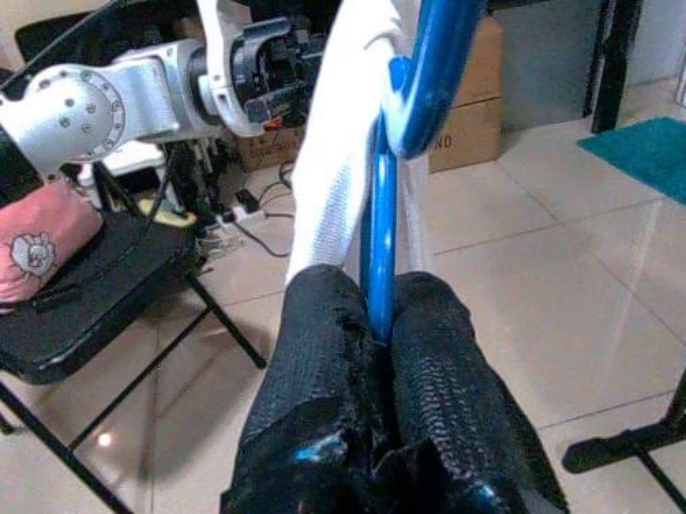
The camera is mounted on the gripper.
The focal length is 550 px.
> Which lies at the greater depth: pixel <173, 254> or the bar at <381, 222>?
pixel <173, 254>
> is pixel <78, 229> more distant from the lens than pixel <182, 134>
yes
> Which is more close to camera, pixel <79, 199> or pixel <51, 150>?
pixel <51, 150>
> does pixel <210, 0> exceed 63 centimeters in distance from the camera
no
> please estimate depth for pixel <438, 397>
6.5 centimeters
> How far would I have to move to get from the bar at <381, 222> to pixel <438, 397> in a straight line?
3.8 centimeters
